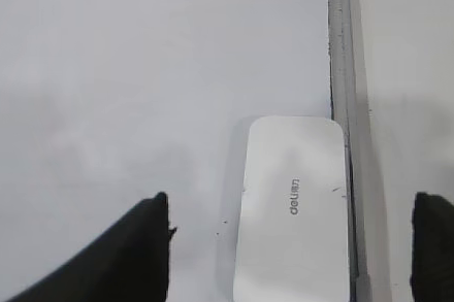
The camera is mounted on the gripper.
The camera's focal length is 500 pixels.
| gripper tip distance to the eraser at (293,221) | 0.169 m |
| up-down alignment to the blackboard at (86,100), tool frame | Down: 0.065 m |
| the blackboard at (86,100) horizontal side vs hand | Left |
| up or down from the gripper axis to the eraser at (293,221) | Down |
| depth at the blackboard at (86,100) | 0.372 m |
